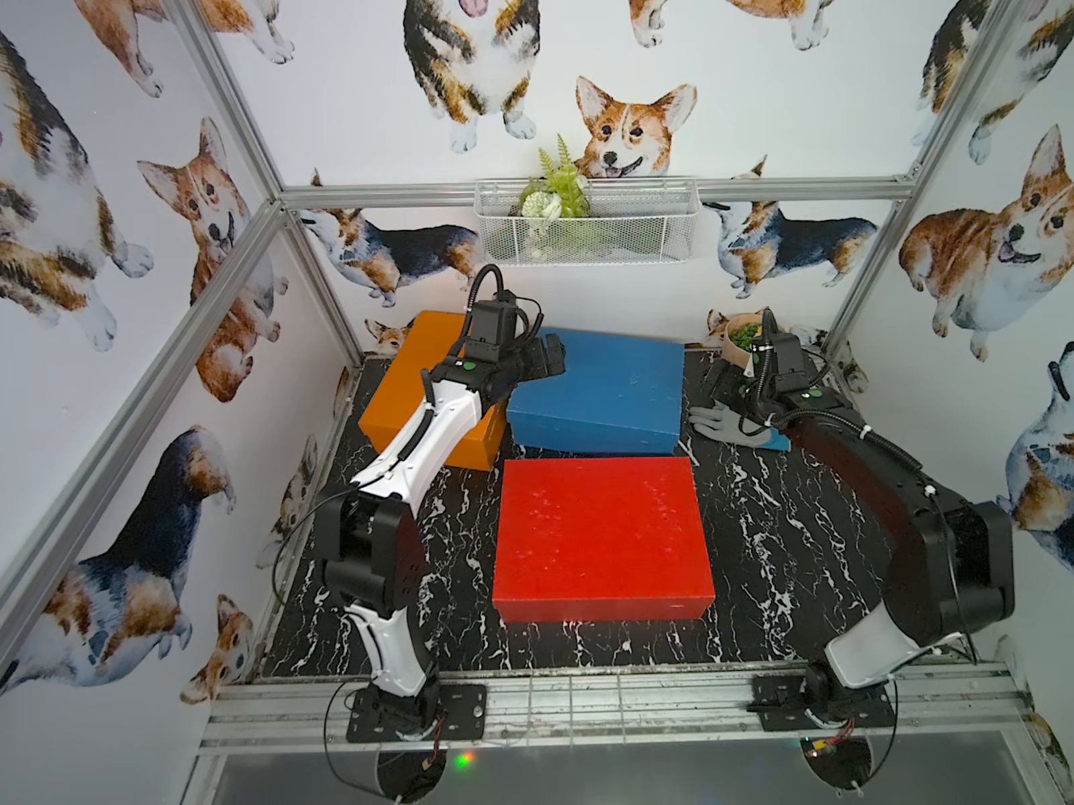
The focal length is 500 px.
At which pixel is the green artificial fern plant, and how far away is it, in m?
(560, 193), 0.840 m
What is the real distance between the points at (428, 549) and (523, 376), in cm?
39.2
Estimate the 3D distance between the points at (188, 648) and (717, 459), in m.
0.93
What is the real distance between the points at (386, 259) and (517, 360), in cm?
50.6
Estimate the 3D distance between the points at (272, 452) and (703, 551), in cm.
69.4
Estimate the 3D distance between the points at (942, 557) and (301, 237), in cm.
112.2
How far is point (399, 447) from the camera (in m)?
0.54
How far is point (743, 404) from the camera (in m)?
0.77
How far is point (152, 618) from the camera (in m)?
0.65
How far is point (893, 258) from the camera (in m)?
1.03
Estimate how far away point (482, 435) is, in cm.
94.0
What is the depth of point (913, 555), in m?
0.46
